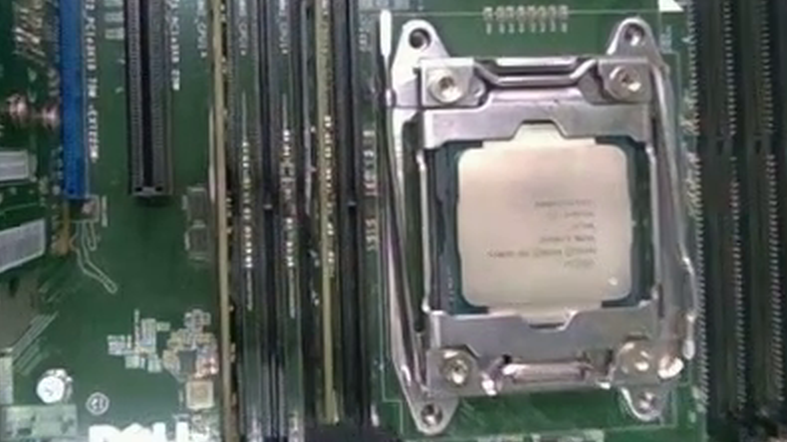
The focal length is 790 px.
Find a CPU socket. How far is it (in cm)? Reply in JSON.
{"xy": [534, 227], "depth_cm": 19.3}
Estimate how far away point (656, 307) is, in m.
0.197
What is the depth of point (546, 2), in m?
0.202
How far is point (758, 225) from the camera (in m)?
0.201
